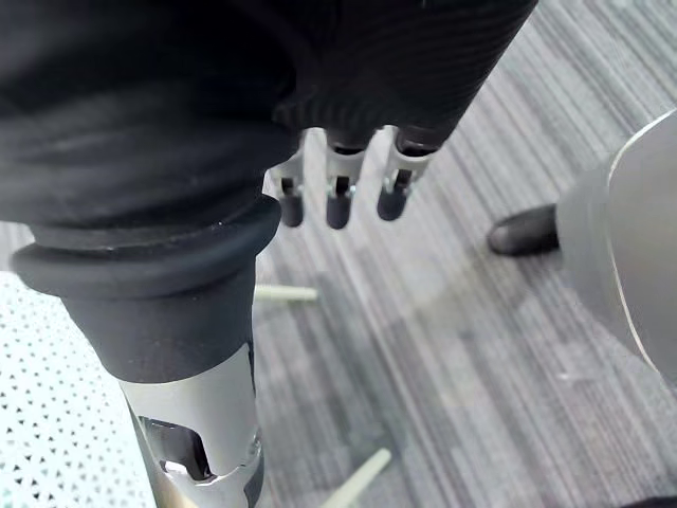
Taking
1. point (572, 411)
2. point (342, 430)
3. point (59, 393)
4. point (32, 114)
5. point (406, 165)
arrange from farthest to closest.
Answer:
point (342, 430) → point (572, 411) → point (59, 393) → point (406, 165) → point (32, 114)

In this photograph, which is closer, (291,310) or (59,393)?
(59,393)

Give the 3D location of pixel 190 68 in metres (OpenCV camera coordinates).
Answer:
(-0.016, -0.023, 0.037)

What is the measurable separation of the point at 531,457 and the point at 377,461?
25.1 centimetres

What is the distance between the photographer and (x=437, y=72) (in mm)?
53

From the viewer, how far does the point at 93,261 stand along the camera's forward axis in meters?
0.044

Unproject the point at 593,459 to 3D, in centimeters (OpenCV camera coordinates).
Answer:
(40.5, 29.6, 48.3)

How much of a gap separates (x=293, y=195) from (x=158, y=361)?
0.106 metres

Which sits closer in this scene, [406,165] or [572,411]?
[406,165]

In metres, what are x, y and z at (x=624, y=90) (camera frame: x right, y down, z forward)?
(0.482, -0.288, 0.511)

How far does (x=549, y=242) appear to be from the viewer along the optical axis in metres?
0.527

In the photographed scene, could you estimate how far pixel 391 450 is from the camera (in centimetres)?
61.3

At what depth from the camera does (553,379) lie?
1.689ft

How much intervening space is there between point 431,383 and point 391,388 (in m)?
0.076

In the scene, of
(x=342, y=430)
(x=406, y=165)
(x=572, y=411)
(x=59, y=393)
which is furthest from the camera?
(x=342, y=430)

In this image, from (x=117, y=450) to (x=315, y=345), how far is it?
467 millimetres

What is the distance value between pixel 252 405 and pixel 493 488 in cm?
63.7

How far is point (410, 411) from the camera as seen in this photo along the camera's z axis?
604mm

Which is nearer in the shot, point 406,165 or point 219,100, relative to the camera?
point 219,100

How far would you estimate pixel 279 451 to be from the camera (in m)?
0.728

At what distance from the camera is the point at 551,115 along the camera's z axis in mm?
549

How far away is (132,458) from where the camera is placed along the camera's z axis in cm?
25.6
